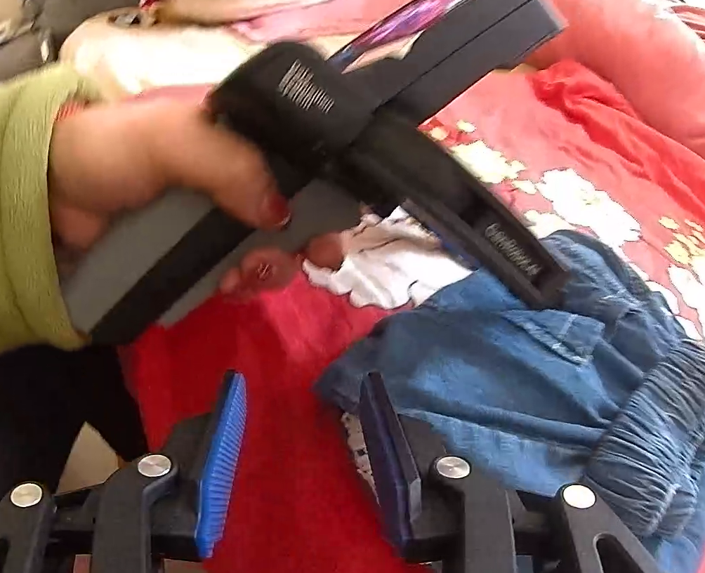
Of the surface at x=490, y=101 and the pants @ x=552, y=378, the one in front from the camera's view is the pants @ x=552, y=378.
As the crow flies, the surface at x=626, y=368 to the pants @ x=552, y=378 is 4 centimeters.
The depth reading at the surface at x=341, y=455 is 16 centimeters.
